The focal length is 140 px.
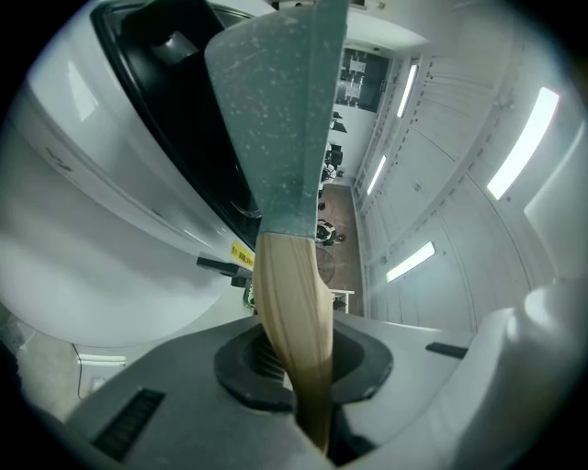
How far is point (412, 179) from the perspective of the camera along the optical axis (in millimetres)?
2119

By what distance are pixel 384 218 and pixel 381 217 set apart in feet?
0.43

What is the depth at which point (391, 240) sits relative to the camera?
2.47 m

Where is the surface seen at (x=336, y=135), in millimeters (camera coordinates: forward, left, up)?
(3572, -1252, 3090)

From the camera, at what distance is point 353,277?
3.23m

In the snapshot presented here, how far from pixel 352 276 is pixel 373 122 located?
4470 mm

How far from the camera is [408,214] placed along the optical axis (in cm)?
224.7

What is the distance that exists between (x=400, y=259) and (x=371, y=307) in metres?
1.47

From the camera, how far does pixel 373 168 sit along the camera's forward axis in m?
3.55

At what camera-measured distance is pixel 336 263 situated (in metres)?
3.42

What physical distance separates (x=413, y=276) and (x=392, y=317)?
93.3cm

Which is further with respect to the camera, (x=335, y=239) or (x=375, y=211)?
(x=375, y=211)

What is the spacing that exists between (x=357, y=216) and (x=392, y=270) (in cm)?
246.6

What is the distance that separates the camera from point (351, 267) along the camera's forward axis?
132.75 inches

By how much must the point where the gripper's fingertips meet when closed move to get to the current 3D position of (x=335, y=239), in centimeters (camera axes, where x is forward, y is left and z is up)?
(235.3, -72.5, 0.8)

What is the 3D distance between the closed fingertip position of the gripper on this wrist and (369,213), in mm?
4499

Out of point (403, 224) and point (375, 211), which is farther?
point (375, 211)

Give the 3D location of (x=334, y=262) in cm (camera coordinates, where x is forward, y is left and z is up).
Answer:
(342.0, -100.2, -67.4)

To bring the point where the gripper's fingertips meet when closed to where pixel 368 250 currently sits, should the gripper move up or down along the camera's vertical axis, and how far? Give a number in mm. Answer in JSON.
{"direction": "down", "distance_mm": 326}

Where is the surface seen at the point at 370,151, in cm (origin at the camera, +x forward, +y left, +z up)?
(357.7, -231.8, 262.4)

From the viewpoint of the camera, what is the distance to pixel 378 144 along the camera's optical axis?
10.264ft

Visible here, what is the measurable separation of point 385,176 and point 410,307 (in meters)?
3.12

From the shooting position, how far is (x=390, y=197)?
2.91 metres
